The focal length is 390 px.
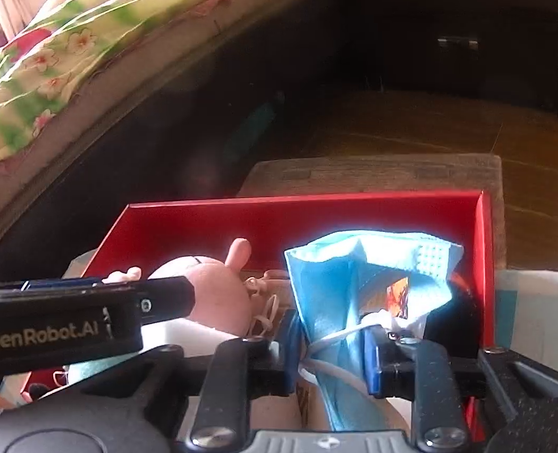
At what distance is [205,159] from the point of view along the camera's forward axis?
0.683 m

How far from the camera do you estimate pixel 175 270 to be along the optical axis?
0.794 feet

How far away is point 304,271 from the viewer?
0.438ft

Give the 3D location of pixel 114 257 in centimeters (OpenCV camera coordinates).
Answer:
(-13.7, 2.5, 30.8)

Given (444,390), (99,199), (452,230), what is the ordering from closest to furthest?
(444,390) < (452,230) < (99,199)

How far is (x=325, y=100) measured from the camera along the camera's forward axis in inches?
39.83

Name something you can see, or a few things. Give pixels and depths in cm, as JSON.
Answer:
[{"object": "bed", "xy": [61, 37], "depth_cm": 47.6}]

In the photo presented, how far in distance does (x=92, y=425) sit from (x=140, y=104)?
0.574 meters

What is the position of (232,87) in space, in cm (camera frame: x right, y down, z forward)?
(-8.8, -24.9, 67.9)

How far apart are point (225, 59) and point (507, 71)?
57.7 cm

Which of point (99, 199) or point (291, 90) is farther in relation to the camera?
point (291, 90)

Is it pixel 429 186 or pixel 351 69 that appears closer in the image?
pixel 429 186

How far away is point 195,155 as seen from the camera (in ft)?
2.172

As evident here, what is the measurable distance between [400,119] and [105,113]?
0.636 m

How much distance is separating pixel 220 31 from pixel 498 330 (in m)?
0.621

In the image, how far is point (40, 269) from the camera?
0.488 m

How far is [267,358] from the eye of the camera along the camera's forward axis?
9.4 cm

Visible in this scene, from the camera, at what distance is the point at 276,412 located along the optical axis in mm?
178
